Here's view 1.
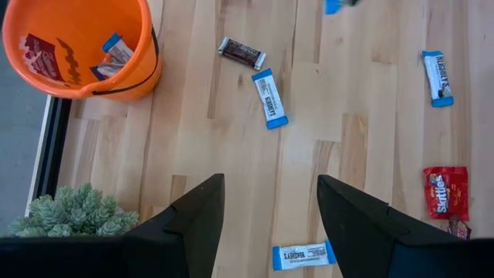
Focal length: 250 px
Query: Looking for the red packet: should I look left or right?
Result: Right.
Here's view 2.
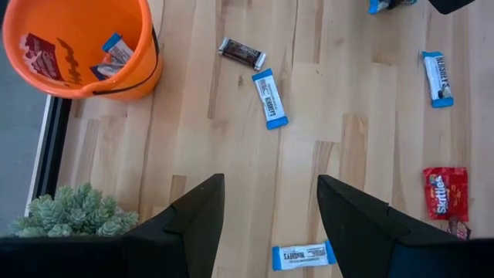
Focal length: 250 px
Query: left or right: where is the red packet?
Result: Right.
